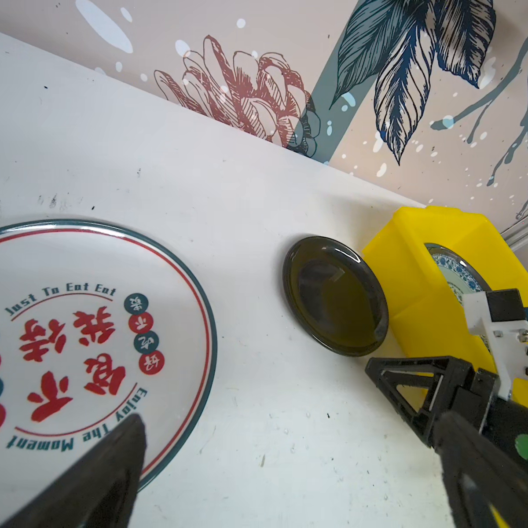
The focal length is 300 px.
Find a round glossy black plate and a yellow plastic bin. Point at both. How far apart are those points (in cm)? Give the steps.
Round glossy black plate: pixel (331, 284), depth ≈ 37.9 cm
Yellow plastic bin: pixel (428, 323), depth ≈ 34.8 cm
Difference in the image plane ≈ 11.6 cm
Depth difference = 37.9 - 34.8 = 3.1 cm
Total distance = √(difference in the image plane² + depth difference²) = √(11.6² + 3.1²) = 12.0 cm
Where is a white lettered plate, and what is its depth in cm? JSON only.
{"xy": [46, 331], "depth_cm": 21.4}
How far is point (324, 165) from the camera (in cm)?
53.6
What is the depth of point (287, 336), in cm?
31.3
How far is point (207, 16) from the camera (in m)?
0.374
